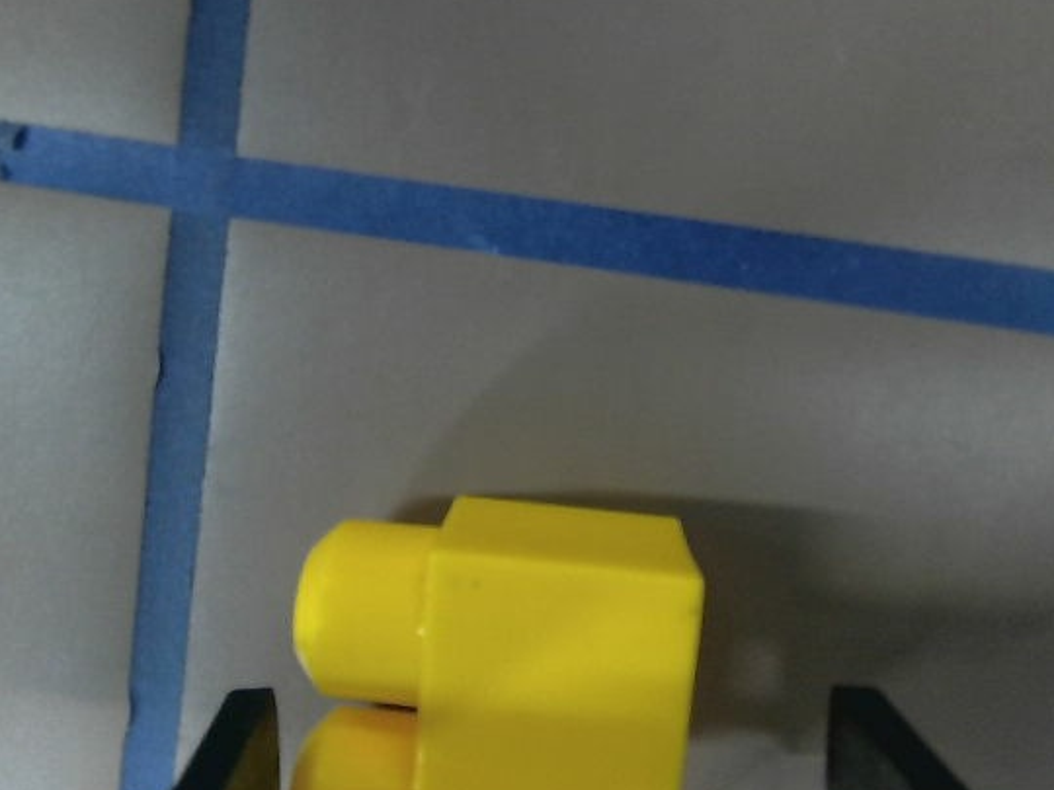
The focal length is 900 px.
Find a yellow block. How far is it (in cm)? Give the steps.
Pixel: (543, 691)
Edges: (303, 668), (693, 683)
Size in the image = √((693 − 303)² + (683 − 668)²) = 390 px
Physical size ≈ 5.7 cm
Distance from the camera = focal length × physical size ÷ size in the image = 900 × 5.7 ÷ 390 = 13.2 cm
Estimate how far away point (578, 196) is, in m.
0.15
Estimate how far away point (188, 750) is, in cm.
16.3
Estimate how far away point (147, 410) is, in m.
0.16
